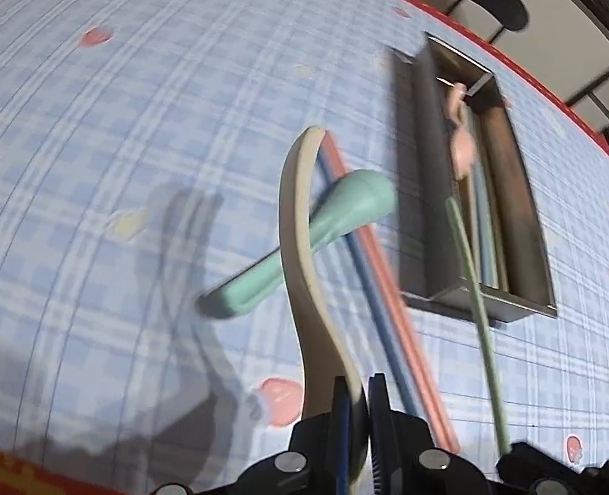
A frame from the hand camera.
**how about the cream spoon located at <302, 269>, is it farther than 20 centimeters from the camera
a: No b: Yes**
a

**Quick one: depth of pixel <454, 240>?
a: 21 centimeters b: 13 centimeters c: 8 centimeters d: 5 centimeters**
a

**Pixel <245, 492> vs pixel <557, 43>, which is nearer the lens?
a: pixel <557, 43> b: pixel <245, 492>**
b

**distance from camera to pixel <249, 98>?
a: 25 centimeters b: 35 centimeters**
a

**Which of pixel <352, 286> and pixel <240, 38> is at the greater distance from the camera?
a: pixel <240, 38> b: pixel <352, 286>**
a

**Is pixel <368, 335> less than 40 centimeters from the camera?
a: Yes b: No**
a

